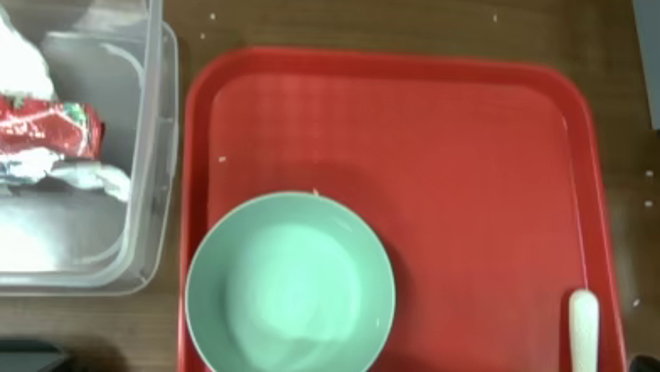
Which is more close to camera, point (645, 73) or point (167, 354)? point (167, 354)
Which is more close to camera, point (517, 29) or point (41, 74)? point (41, 74)
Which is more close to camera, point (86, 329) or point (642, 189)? point (86, 329)
